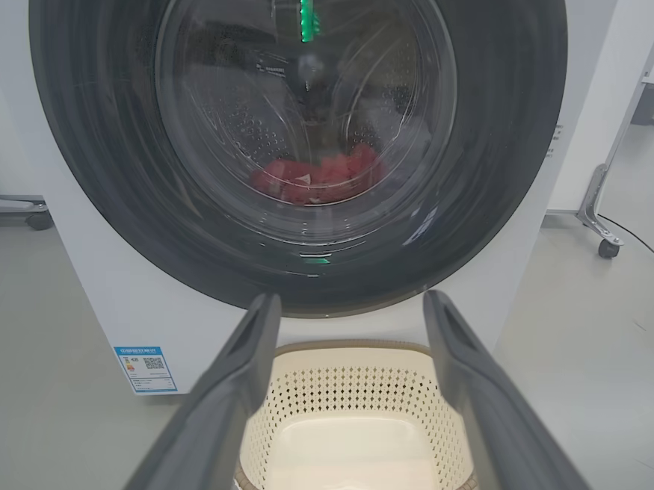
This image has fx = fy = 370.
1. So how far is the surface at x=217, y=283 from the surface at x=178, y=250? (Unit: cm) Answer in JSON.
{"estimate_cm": 5.8}
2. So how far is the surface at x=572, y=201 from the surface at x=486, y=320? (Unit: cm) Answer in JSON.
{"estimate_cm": 81.5}
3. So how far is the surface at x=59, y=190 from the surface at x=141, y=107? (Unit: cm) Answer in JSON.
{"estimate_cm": 13.0}
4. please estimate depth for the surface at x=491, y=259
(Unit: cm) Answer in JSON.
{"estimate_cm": 45.7}
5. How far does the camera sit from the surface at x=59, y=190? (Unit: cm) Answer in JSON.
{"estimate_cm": 39.6}
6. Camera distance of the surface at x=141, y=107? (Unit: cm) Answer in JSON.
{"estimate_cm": 37.0}
